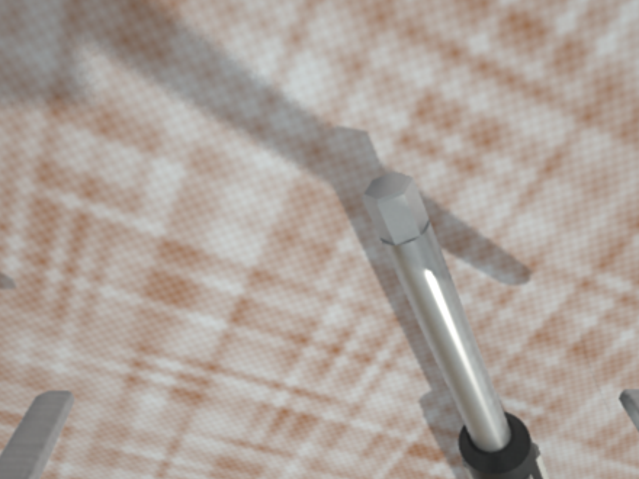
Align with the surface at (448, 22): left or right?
right
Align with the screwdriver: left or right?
right
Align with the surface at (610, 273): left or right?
right
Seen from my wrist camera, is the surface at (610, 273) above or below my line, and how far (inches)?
up by 0.5
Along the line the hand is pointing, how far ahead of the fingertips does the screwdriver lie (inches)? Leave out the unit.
0.3
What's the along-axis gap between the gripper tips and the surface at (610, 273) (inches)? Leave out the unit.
0.9
